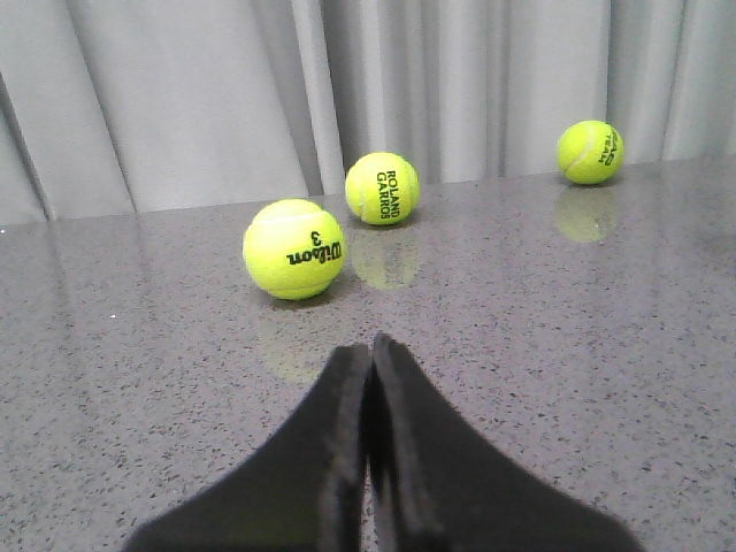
[request] How wide must the gripper open to fit around the Wilson tennis ball at [294, 247]? Reply in plain English.
[reply] I'd estimate 6.5 cm.
